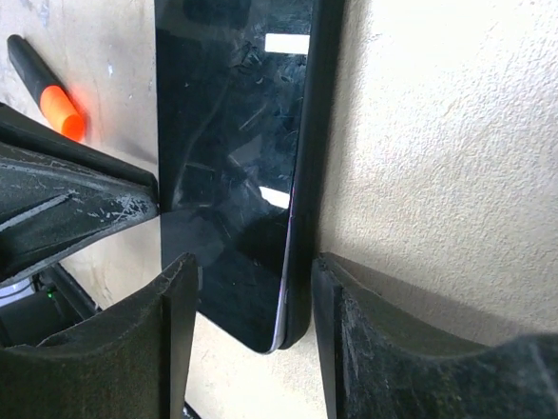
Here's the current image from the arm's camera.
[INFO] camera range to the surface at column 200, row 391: 26.9cm.
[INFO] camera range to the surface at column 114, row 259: 30.7cm.
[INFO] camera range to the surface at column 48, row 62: 27.9cm.
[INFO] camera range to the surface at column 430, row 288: 12.3cm.
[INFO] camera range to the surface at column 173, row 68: 15.4cm.
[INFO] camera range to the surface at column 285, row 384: 19.4cm.
